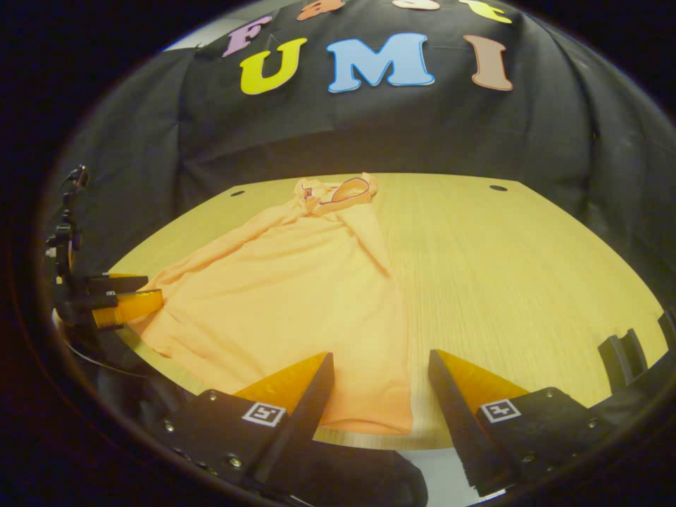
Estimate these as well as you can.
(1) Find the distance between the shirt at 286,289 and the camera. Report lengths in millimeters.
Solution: 250 millimeters
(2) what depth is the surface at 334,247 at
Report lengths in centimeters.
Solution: 30.9 centimeters
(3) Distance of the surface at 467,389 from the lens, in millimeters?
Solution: 79 millimeters
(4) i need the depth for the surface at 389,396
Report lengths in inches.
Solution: 5.1 inches
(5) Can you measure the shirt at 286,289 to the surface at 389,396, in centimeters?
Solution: 16.7 centimeters
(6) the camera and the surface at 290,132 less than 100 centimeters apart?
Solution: Yes
